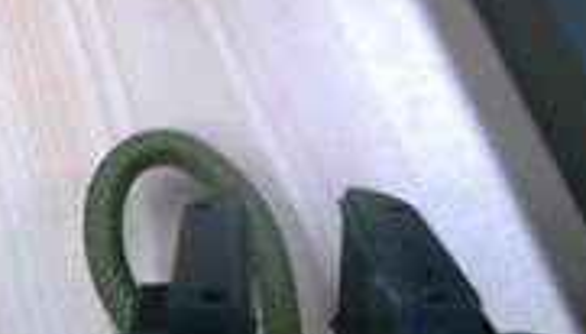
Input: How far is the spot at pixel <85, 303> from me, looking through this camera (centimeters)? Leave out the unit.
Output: 13.1
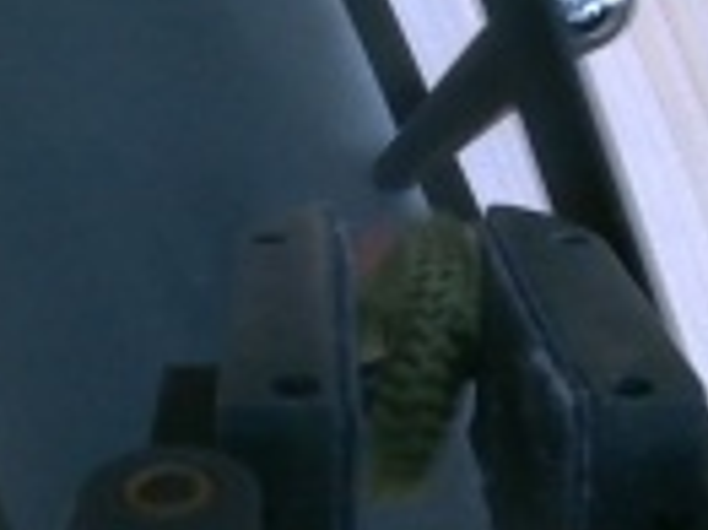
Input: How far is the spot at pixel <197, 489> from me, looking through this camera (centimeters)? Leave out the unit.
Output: 7.2
